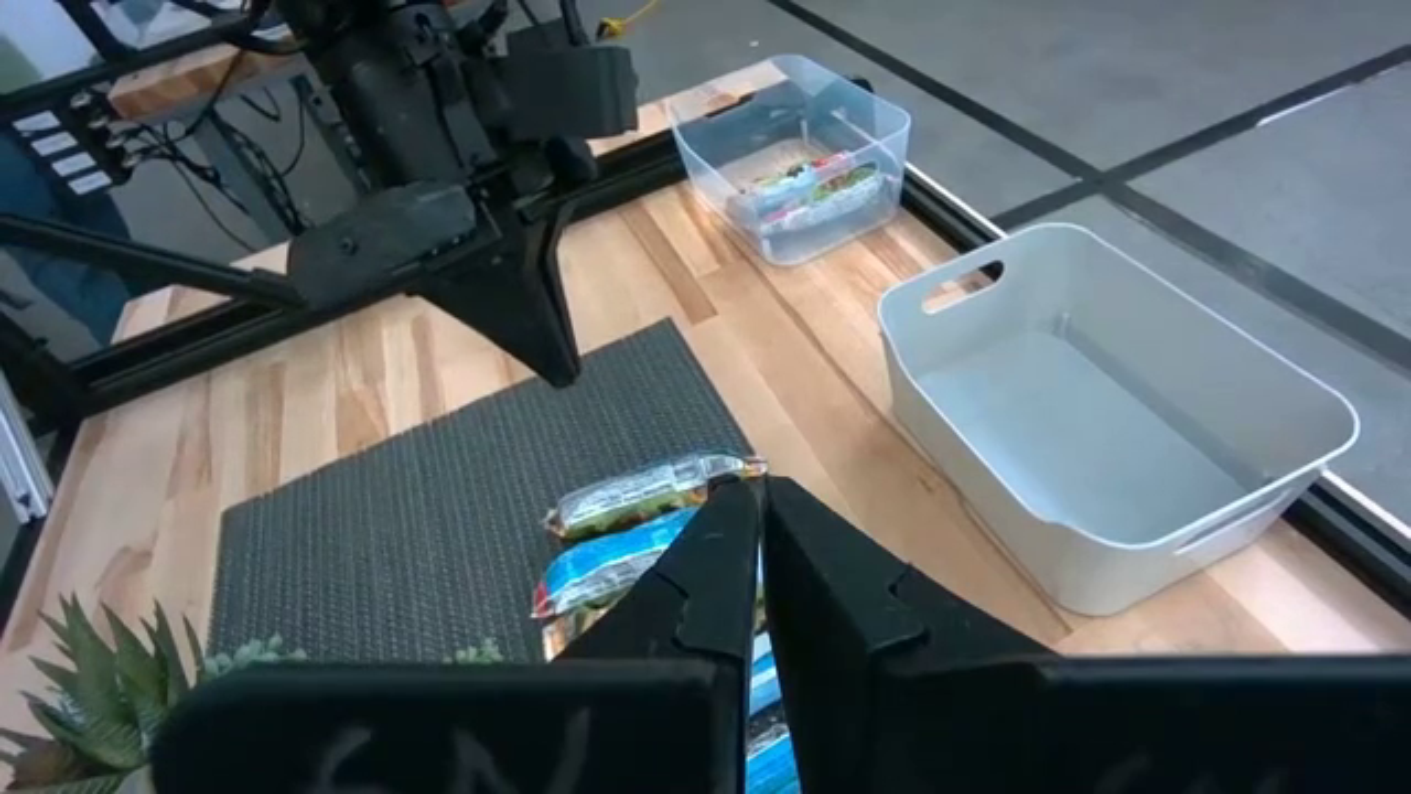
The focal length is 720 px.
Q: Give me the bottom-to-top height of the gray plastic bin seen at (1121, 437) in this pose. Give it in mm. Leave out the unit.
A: 78
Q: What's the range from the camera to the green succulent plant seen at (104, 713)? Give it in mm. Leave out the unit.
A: 304
